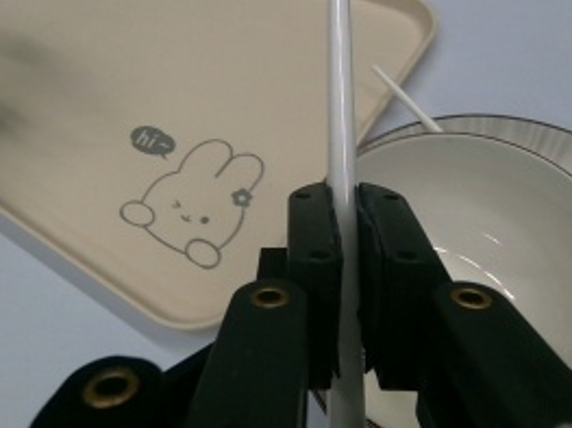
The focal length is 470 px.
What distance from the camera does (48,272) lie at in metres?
0.257

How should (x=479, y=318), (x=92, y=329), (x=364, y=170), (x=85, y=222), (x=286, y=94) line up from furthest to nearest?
(x=286, y=94) → (x=85, y=222) → (x=92, y=329) → (x=364, y=170) → (x=479, y=318)

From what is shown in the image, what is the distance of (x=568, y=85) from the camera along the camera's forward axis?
28.1cm

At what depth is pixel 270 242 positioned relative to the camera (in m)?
0.247

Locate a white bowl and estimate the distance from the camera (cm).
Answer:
[494, 229], 19.8 cm

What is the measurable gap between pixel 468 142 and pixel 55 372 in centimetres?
21.5

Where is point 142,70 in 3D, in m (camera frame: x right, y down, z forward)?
(-0.097, -0.098, 0.323)

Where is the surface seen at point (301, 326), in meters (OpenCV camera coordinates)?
(0.002, 0.015, 0.064)

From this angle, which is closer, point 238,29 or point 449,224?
point 449,224

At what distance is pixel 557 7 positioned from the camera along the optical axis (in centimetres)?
31.4

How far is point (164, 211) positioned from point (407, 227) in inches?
7.86

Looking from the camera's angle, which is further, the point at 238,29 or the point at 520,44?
the point at 238,29

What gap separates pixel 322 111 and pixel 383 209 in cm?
20.5

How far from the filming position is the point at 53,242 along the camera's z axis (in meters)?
0.262

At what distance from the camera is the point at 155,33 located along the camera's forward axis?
0.340m

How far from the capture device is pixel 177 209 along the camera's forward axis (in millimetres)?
264

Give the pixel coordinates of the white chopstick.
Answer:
[342, 77]

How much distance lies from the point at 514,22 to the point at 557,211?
0.641ft

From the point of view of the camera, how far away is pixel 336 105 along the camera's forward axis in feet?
0.363
